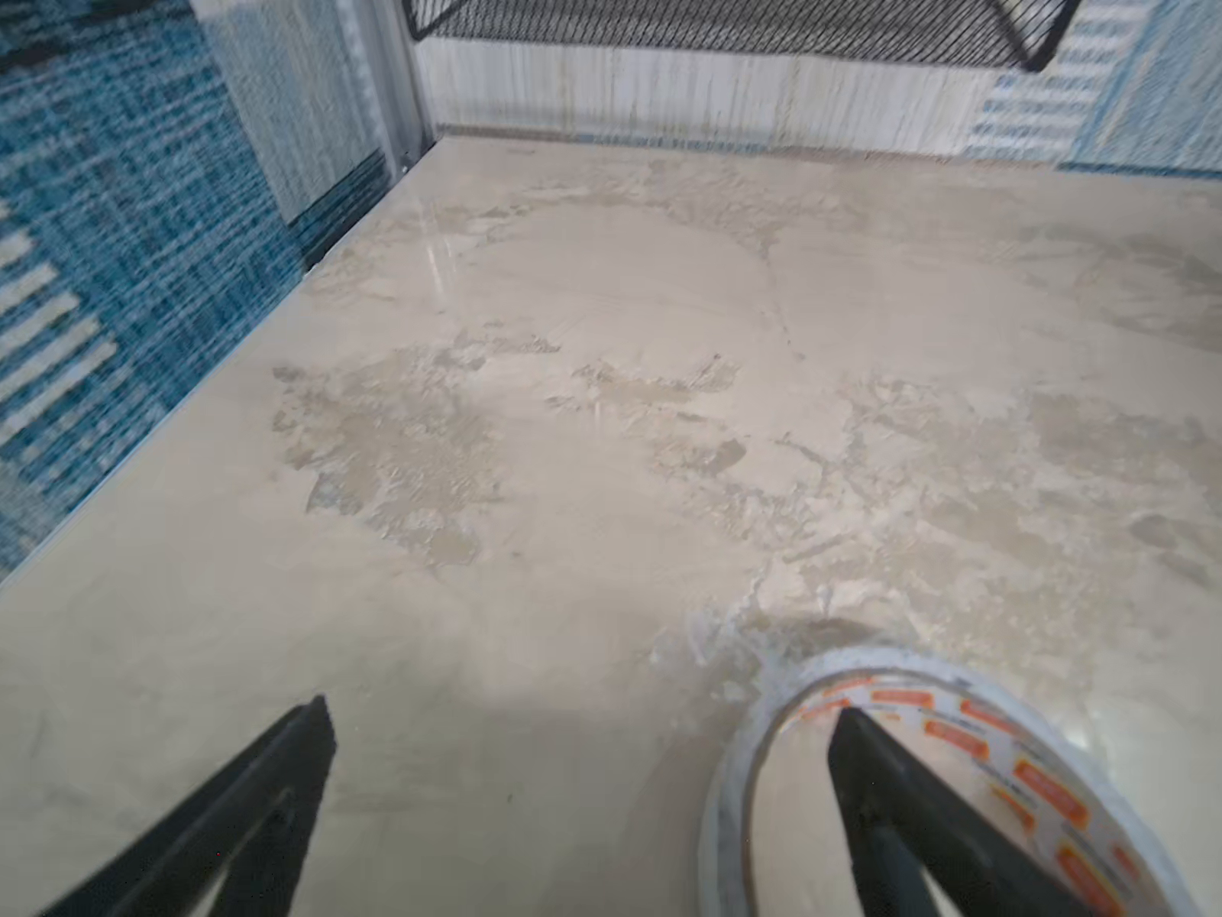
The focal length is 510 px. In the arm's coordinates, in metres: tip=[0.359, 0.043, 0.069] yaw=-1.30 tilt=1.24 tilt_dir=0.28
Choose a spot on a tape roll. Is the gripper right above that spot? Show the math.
Tape roll: at (984, 755)
Where the gripper would land: (578, 805)
Error right in the image ≈ 0.098 m
Error up in the image ≈ 0.005 m
Image right, in the arm's axes = (cos(yaw), sin(yaw)) = (cos(-1.30), sin(-1.30)) = (0.267, -0.964)
Image up, in the arm's axes = (-sin(yaw), cos(yaw)) = (0.964, 0.267)
Move = error right · image right + error up · image up = 0.098 · (0.267, -0.964) + 0.005 · (0.964, 0.267) = (0.031, -0.093) m
New position = tip + move = (0.359, 0.043) + (0.031, -0.093) = (0.390, -0.050) m
Distance to move = √(0.031² + (-0.093)²) = 0.098 m
Lined up (within 0.02 m)? 0.098 ≥ 0.02, so no
